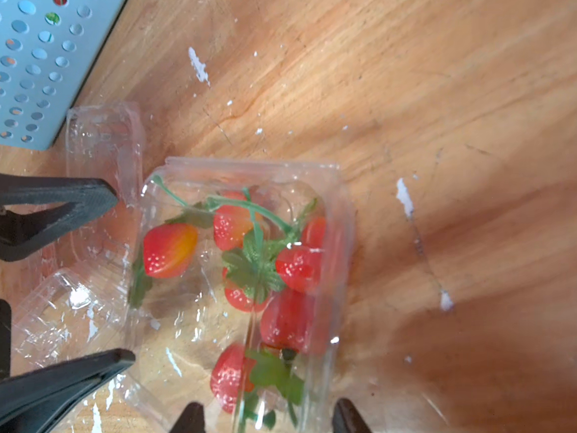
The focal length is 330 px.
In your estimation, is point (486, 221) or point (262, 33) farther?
point (262, 33)

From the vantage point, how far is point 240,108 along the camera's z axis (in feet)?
0.534

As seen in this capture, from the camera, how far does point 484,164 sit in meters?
0.101

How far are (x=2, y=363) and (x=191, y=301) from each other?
0.285ft

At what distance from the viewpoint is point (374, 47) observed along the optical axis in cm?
12.5

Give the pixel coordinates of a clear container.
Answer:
[252,169]

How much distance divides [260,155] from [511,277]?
103 mm

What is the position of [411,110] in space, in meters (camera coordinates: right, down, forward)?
(0.041, -0.033, 0.115)

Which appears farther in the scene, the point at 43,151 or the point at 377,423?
the point at 43,151

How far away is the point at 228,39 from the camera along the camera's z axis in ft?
0.566

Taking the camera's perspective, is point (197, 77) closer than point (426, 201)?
No

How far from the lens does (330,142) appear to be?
0.132 m

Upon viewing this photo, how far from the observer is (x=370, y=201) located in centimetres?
12.0

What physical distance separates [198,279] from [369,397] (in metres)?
0.089

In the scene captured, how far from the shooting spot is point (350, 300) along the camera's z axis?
12.1 cm

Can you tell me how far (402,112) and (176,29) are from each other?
6.07 inches

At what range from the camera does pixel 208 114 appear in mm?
177

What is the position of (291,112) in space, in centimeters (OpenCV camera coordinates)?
(0.1, -4.1, 14.5)
